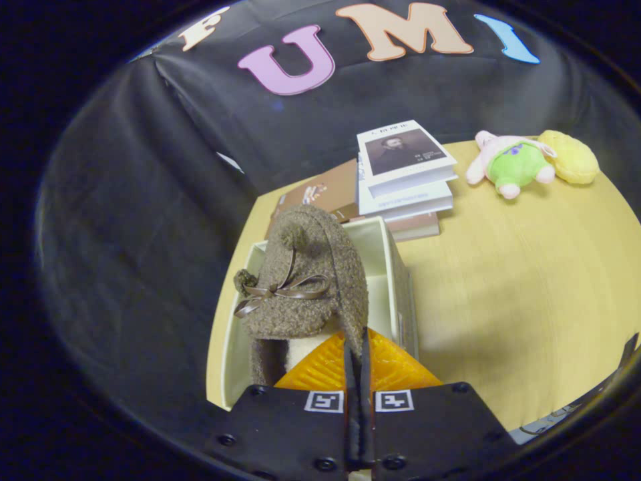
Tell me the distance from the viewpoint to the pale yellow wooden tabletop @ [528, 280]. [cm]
23.0 cm.
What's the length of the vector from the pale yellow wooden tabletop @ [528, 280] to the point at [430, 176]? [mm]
277 mm.
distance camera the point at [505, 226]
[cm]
30.4 cm.
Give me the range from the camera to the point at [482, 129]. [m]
0.531 m.
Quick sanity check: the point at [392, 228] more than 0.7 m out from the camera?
Nope.
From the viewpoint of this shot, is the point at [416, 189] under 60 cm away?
Yep.
